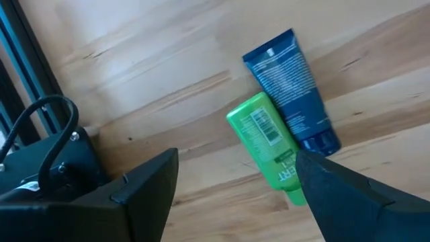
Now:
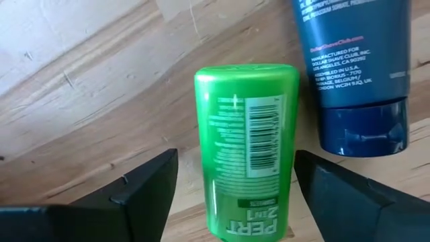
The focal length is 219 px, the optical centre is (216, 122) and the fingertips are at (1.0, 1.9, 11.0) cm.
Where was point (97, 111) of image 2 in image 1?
[188, 119]
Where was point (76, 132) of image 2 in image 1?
[174, 129]
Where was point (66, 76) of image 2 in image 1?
[176, 101]
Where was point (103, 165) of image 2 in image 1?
[185, 149]
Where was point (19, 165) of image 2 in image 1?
[139, 143]
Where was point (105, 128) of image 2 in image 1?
[190, 128]
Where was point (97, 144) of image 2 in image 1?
[183, 137]
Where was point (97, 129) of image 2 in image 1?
[186, 128]
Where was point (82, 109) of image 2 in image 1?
[181, 117]
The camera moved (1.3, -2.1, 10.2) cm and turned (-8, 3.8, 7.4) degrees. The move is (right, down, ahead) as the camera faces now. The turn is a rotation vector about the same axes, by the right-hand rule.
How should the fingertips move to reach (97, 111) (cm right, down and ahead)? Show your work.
In image 1: (188, 119)
Lens distortion: small
Corrected for the turn = (188, 119) rotated by (8, -3.8, -7.4) degrees = (171, 93)
Shift in x = 171 - 97 = 74 px
Pixels from centre = 171 - 216 = -45 px
Depth = (focal length × move right - pixels from centre × move ahead) / shift = (219 × 1.3 - (-45) × 10.2) / 74 = (284.7 - (-459)) / 74 = 743.7 / 74 = 10.1 cm
Right of the camera = (x - centre x) × depth / focal length = (97 - 216) × 10.1 / 219 = -5.5 cm
Down from the camera = (y - centre y) × depth / focal length = (111 - 122) × 10.1 / 219 = -0.5 cm
From the fingertips = (right, down, depth) - fingertips = (-5.5, -0.5, 10.1) - (1.0, 1.9, 11.0) = (-6.5, -2.4, -0.9) cm
Would closing now pinch that exact spot? no
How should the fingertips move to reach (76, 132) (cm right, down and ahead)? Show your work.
In image 1: (174, 129)
Lens distortion: small
Corrected for the turn = (174, 129) rotated by (8, -3.8, -7.4) degrees = (158, 105)
Shift in x = 158 - 76 = 82 px
Pixels from centre = 158 - 216 = -58 px
Depth = (focal length × move right - pixels from centre × move ahead) / shift = (219 × 1.3 - (-58) × 10.2) / 82 = (284.7 - (-591.6)) / 82 = 876.3 / 82 = 10.7 cm
Right of the camera = (x - centre x) × depth / focal length = (76 - 216) × 10.7 / 219 = -6.8 cm
Down from the camera = (y - centre y) × depth / focal length = (132 - 122) × 10.7 / 219 = 0.5 cm
From the fingertips = (right, down, depth) - fingertips = (-6.8, 0.5, 10.7) - (1.0, 1.9, 11.0) = (-7.8, -1.4, -0.3) cm
Would closing now pinch that exact spot? no
